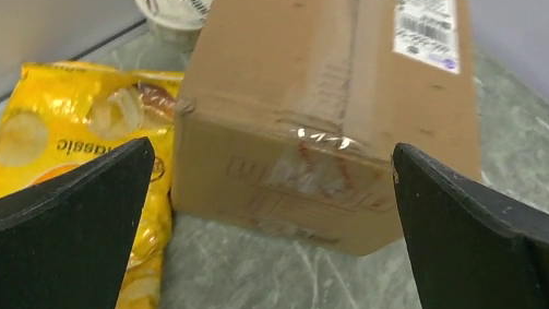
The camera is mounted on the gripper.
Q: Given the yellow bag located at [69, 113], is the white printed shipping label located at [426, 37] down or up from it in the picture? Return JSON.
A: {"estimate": "up"}
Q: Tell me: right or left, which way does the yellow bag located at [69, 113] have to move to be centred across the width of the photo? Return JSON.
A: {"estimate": "right"}
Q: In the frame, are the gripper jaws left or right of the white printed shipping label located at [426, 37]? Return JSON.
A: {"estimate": "left"}
